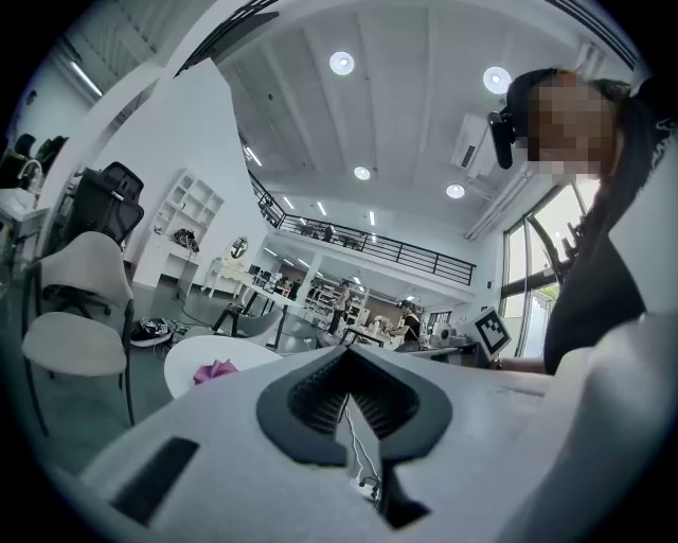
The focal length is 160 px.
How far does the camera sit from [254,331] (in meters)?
0.998

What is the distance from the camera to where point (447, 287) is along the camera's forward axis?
4.639 m

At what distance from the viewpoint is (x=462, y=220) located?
4971mm

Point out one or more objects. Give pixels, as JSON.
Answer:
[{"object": "cloth", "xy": [215, 369]}, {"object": "table", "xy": [191, 356]}]

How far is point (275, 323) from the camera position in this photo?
1.013m
